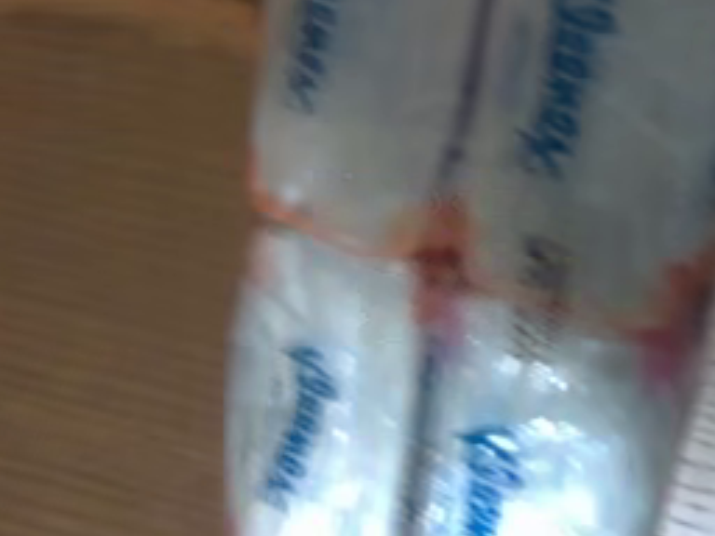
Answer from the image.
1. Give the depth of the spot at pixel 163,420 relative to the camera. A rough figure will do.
It's about 9 in away.
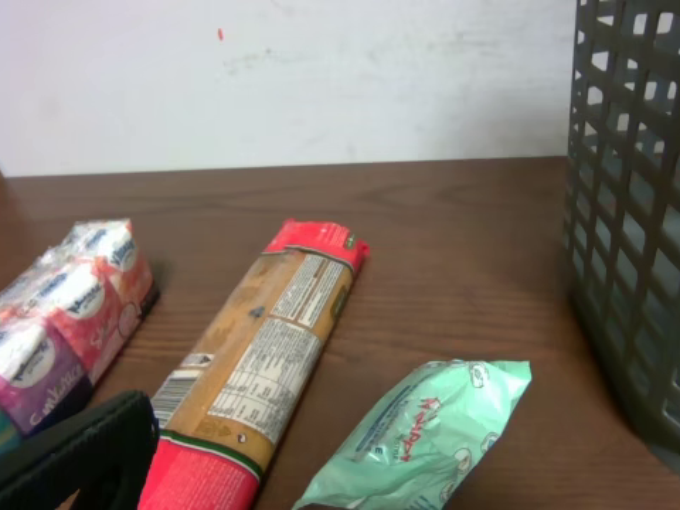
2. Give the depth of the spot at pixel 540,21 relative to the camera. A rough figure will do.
It's about 20 in away.
